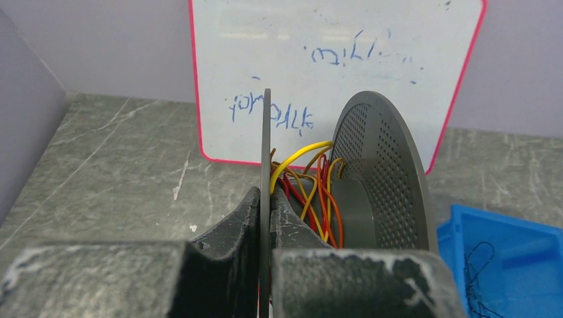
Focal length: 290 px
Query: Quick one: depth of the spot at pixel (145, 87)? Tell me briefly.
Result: 23.8 in or so.
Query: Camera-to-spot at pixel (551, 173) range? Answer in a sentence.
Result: I'd say 22.4 in.
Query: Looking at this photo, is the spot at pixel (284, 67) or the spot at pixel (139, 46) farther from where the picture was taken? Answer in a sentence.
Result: The spot at pixel (139, 46) is further.
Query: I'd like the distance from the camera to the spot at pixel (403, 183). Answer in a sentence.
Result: Its depth is about 5.6 in.
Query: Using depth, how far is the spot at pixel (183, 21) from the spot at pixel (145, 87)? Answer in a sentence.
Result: That's roughly 7.9 in.
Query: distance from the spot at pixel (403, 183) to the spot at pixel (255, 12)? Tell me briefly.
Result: Approximately 14.5 in.
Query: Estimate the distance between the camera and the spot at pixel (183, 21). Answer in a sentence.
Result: The spot at pixel (183, 21) sits about 18.5 in away.
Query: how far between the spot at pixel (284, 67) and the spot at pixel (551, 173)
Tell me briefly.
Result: Straight line: 22.8 in.
